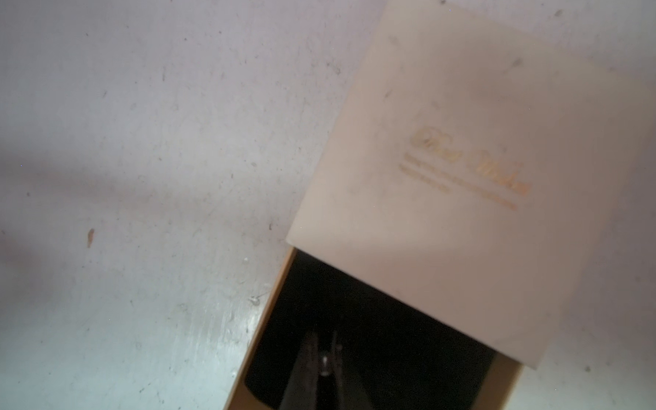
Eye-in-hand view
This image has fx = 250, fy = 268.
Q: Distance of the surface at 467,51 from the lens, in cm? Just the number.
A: 9.2
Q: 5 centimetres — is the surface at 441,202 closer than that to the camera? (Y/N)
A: N
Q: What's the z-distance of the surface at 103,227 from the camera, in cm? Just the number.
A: 12.8
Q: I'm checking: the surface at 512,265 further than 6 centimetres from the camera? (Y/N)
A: Y
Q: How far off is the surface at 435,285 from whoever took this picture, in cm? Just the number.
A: 8.7
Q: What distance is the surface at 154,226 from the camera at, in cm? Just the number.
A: 12.6
